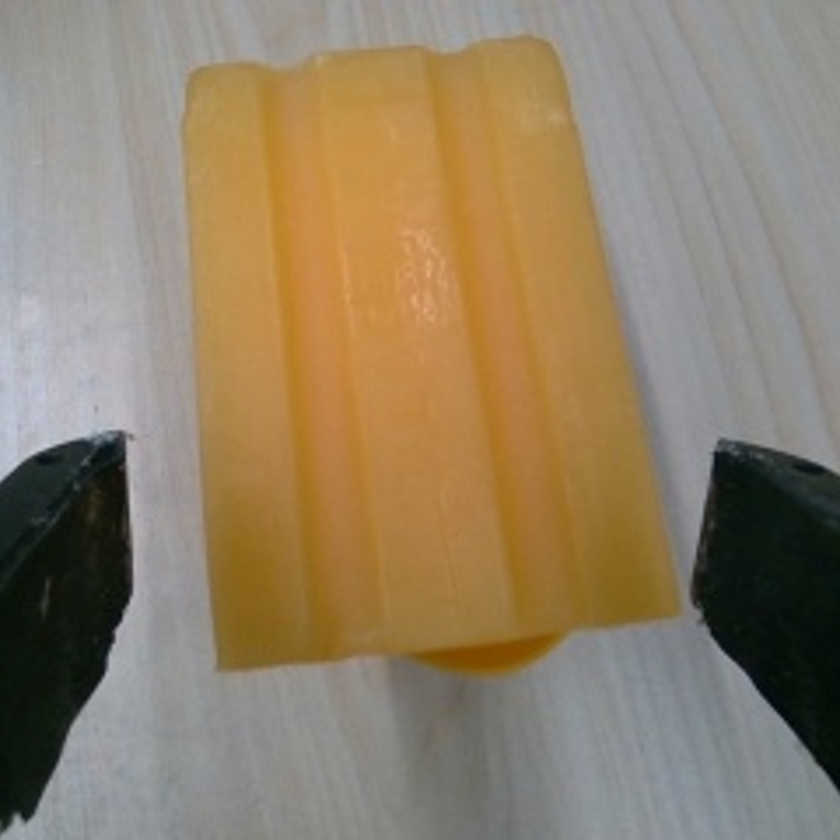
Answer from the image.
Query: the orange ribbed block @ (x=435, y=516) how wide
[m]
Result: approximately 0.070 m
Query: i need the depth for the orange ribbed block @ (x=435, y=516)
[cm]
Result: approximately 11.9 cm
